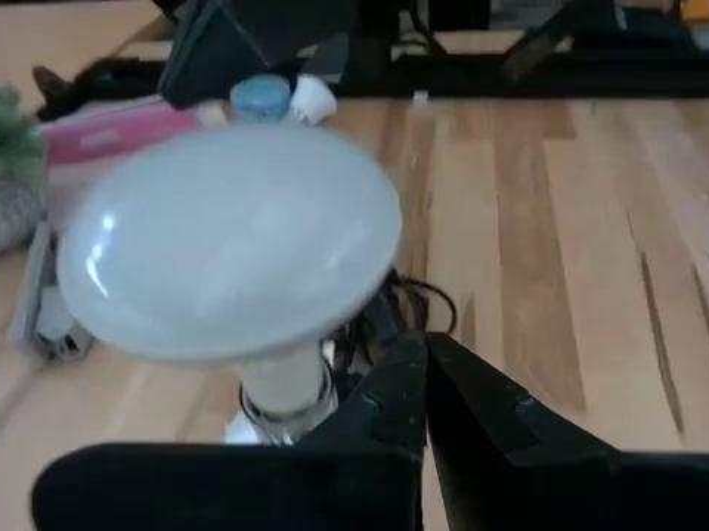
How far back is the surface at 87,34 relative to the surface at 445,233, as seen by the camera? Round it. Answer: Around 17 inches, I think.
Please compute the straight-line distance between the surface at 445,233 and the surface at 185,276. Round it. Answer: Just about 11 inches.
In terms of depth, which comes first from the camera: the surface at 58,207 or the surface at 477,506? Answer: I'd say the surface at 477,506.
